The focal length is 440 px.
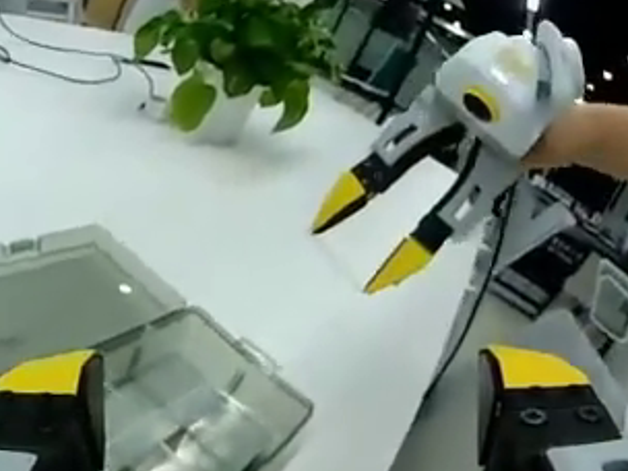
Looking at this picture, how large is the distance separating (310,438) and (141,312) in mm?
159

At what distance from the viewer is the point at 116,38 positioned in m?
1.062

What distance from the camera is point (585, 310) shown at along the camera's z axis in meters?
2.270

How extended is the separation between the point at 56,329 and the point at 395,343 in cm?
35.4

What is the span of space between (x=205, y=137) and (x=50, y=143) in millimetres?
293

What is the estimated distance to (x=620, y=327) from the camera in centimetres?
202.6

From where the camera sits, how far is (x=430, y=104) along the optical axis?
0.944 ft

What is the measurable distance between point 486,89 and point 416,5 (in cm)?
212.1

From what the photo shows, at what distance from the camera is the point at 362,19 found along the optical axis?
16.223 ft

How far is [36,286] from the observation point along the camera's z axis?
26.3 centimetres

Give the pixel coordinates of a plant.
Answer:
(236, 54)

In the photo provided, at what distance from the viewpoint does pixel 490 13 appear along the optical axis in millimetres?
4876

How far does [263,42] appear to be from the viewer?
0.611 meters

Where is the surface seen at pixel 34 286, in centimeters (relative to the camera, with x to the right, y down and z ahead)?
(-19.5, 4.3, 26.2)

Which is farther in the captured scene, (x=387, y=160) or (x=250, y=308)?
(x=250, y=308)

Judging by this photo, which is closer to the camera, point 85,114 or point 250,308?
point 250,308

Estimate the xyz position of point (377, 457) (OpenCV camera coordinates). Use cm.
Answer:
(5.3, 18.4, 32.2)
